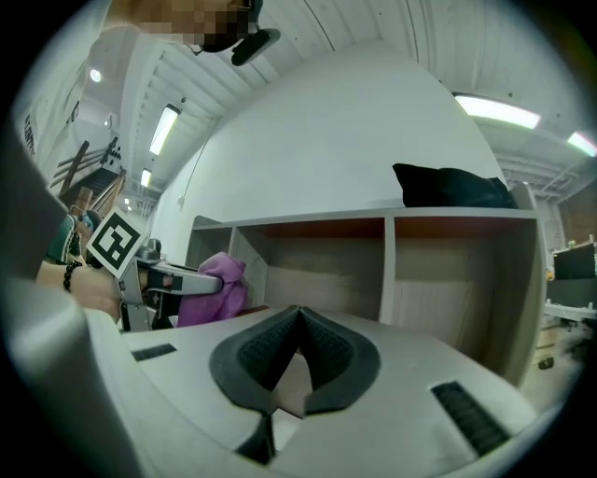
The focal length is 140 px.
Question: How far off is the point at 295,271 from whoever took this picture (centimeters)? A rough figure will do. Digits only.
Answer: 36

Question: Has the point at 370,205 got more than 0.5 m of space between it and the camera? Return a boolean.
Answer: false

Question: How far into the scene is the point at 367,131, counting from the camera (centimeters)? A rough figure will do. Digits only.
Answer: 35

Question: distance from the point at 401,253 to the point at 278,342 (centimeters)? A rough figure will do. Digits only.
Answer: 28

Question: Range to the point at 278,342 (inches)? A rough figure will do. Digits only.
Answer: 3

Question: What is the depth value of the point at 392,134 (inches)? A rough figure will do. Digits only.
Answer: 12

